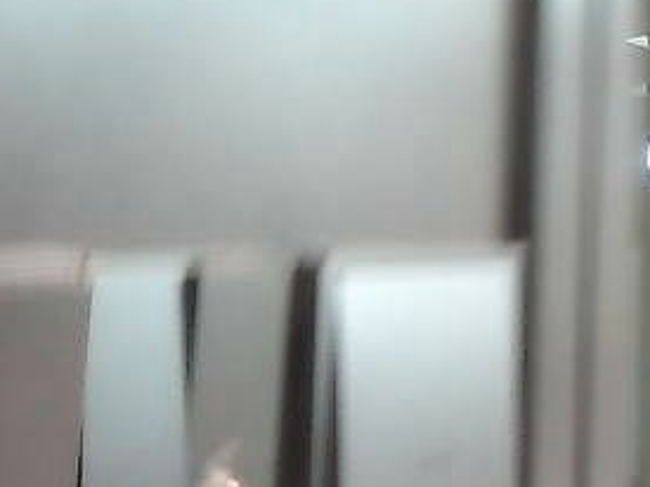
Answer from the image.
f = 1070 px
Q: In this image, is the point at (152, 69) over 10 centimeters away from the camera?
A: yes
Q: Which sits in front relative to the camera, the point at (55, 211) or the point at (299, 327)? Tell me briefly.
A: The point at (55, 211), I think.
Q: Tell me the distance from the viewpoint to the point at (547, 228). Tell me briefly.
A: 35.4 centimeters, roughly.
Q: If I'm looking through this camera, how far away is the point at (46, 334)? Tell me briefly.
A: Approximately 25.0 centimeters.
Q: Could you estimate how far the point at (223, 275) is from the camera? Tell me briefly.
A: Roughly 27.8 centimeters from the viewpoint.
